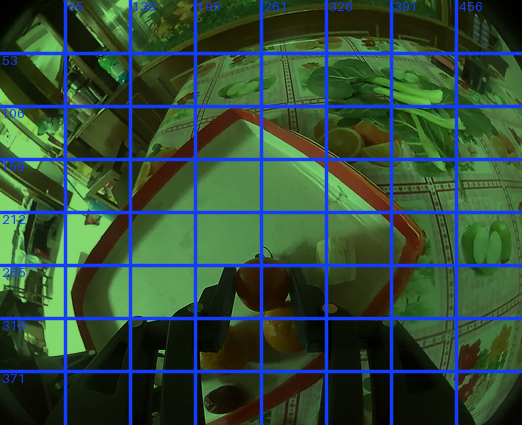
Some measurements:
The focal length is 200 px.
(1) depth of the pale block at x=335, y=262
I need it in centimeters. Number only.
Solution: 10.4
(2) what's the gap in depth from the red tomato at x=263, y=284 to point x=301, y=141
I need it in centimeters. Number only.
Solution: 3.9
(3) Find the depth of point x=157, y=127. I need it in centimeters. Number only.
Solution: 108.0
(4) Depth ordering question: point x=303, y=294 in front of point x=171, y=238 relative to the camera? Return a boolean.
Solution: true
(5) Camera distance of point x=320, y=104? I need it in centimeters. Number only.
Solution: 19.3
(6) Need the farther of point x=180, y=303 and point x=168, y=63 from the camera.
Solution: point x=168, y=63
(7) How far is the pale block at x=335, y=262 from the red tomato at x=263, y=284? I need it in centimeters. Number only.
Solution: 4.2
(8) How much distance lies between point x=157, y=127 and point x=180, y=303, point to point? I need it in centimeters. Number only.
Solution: 127.2
